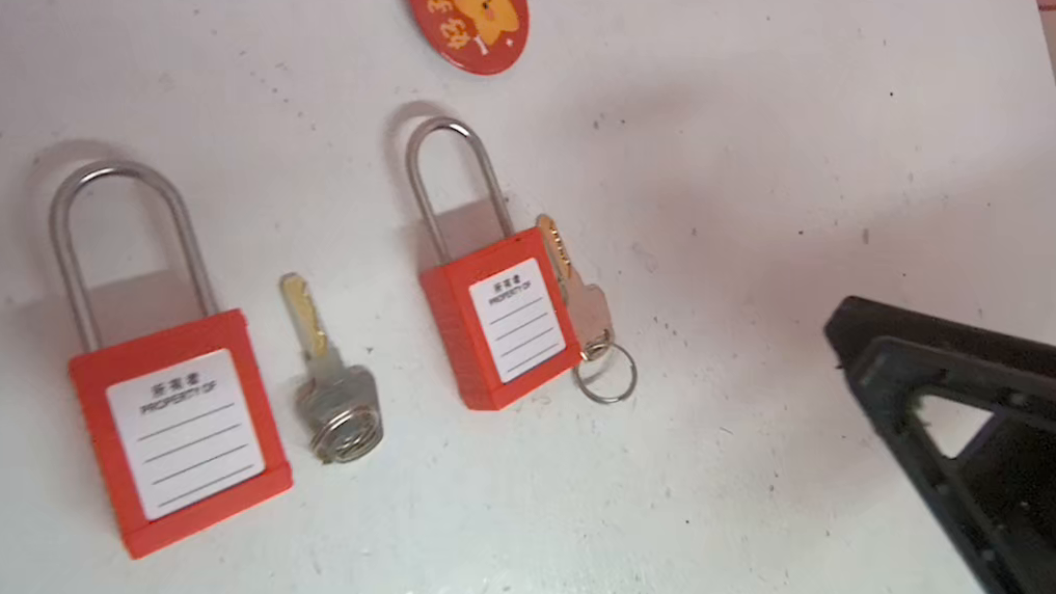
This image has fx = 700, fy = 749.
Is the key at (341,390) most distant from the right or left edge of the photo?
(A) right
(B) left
(A) right

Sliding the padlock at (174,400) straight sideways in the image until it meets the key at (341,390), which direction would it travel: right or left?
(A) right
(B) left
(A) right

